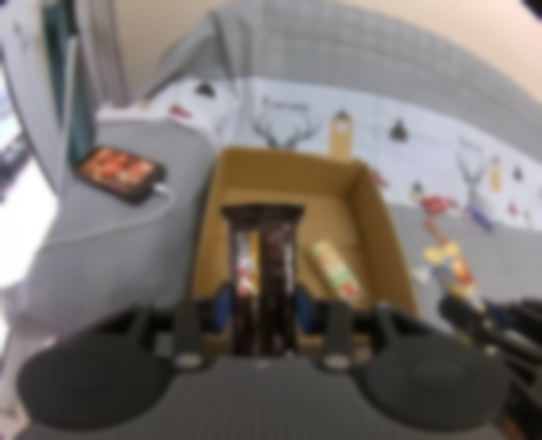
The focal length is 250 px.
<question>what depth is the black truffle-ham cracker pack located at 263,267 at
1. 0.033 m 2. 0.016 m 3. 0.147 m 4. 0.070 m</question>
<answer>3</answer>
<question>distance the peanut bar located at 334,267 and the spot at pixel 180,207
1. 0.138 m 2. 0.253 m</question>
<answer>2</answer>
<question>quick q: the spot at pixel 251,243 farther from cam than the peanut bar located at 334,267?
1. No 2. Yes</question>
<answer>1</answer>
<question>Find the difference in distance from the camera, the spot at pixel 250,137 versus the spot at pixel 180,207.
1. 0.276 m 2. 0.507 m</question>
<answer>1</answer>
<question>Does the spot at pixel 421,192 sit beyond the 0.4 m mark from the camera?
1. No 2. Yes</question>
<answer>2</answer>
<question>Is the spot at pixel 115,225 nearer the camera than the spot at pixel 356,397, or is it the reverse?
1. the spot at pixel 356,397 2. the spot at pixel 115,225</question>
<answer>1</answer>
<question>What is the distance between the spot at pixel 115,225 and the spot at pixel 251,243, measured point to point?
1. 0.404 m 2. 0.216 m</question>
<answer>2</answer>
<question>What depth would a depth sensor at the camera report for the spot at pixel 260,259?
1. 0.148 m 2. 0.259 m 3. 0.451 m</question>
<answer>1</answer>
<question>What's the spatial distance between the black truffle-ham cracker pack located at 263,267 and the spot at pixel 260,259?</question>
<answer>0.005 m</answer>
